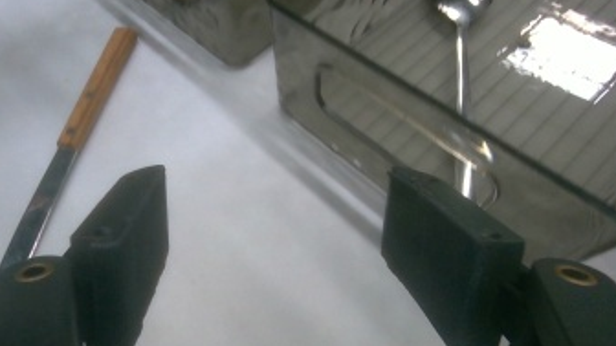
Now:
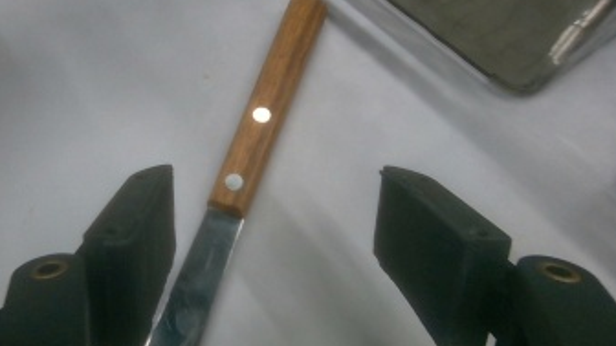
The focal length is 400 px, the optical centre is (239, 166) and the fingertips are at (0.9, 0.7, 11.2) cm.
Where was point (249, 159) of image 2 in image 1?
[80, 118]
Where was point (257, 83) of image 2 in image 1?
[90, 78]
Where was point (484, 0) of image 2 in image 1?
[202, 18]
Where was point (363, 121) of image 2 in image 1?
[153, 93]
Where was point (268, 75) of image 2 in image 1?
[96, 73]
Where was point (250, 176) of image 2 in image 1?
[80, 127]
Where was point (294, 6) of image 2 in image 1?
[114, 33]
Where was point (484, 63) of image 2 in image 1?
[218, 53]
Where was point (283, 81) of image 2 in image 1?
[103, 75]
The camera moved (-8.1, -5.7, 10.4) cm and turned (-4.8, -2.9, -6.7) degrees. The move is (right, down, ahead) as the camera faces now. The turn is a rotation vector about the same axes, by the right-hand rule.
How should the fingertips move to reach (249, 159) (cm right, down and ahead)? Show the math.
Same point in image 1: (80, 118)
Lens distortion: small
Corrected for the turn = (80, 118) rotated by (4.8, 2.9, 6.7) degrees = (109, 68)
Parallax in x = 109 - 249 = -140 px
Pixels from centre = 109 - 239 = -130 px
Depth = (focal length * move right - pixels from centre * move ahead) / parallax = (400 * (-8.1) - (-130) * 10.4) / (-140) = (-3240 - (-1352)) / (-140) = -1888 / (-140) = 13.5 cm
Right of the camera = (x - centre x) * depth / focal length = (249 - 239) * 13.5 / 400 = 0.3 cm
Down from the camera = (y - centre y) * depth / focal length = (159 - 166) * 13.5 / 400 = -0.2 cm
Offset = (right, down, depth) - fingertips = (0.3, -0.2, 13.5) - (0.9, 0.7, 11.2) = (-0.6, -0.9, 2.3) cm
Is that point where the fingertips would close? no
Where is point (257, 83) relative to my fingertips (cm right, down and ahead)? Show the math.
Same point in image 1: (90, 78)
Lens distortion: small
Corrected for the turn = (90, 78) rotated by (4.8, 2.9, 6.7) degrees = (123, 28)
Parallax in x = 123 - 257 = -134 px
Pixels from centre = 123 - 239 = -116 px
Depth = (focal length * move right - pixels from centre * move ahead) / parallax = (400 * (-8.1) - (-116) * 10.4) / (-134) = (-3240 - (-1206.4)) / (-134) = -2033.6 / (-134) = 15.2 cm
Right of the camera = (x - centre x) * depth / focal length = (257 - 239) * 15.2 / 400 = 0.7 cm
Down from the camera = (y - centre y) * depth / focal length = (83 - 166) * 15.2 / 400 = -3.2 cm
Offset = (right, down, depth) - fingertips = (0.7, -3.2, 15.2) - (0.9, 0.7, 11.2) = (-0.2, -3.9, 4.0) cm
Is that point where the fingertips would close? no
